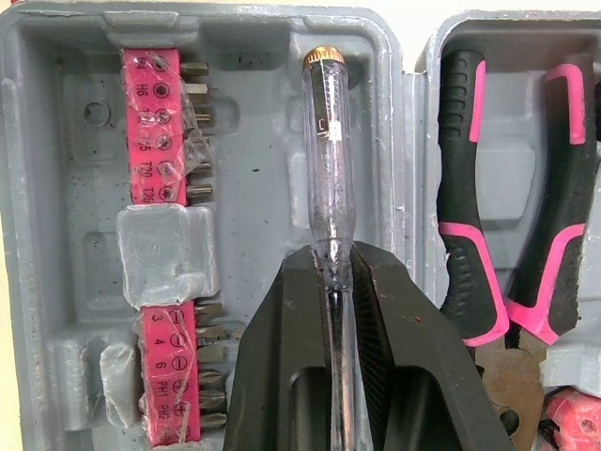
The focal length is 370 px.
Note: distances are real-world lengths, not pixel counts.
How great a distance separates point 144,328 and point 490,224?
0.124 metres

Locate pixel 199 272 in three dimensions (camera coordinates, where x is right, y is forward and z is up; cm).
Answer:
(-3.3, 11.7, -1.4)

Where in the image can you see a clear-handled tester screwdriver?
[329,159]

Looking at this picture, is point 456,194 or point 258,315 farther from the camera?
point 456,194

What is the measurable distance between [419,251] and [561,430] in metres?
0.090

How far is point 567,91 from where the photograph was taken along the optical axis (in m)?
0.122

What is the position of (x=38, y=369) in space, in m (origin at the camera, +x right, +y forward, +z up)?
(-0.081, 0.112, -0.044)

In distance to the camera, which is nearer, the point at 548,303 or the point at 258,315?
the point at 258,315

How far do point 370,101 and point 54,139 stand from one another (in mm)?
101

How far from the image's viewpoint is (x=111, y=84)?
120 millimetres

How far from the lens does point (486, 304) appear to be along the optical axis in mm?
123

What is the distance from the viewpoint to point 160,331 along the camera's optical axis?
11.6 centimetres

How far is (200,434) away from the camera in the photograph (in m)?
0.122

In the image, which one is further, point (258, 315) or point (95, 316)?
point (95, 316)

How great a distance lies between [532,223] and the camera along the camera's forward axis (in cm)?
13.2

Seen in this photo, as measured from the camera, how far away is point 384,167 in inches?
4.52

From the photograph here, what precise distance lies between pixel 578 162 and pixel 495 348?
0.230 ft

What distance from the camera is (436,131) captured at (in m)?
0.118
